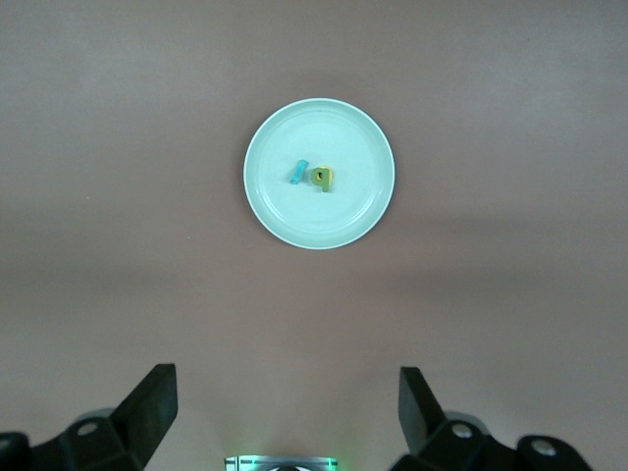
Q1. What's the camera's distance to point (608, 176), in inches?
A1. 20.8 inches

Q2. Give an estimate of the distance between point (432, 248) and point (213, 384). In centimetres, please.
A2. 40.7 centimetres

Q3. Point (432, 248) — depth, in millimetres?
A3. 555 millimetres

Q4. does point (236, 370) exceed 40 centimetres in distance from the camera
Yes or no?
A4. yes

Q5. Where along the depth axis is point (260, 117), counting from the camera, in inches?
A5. 19.7 inches

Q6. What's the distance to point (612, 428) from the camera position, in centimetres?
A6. 64.9 centimetres

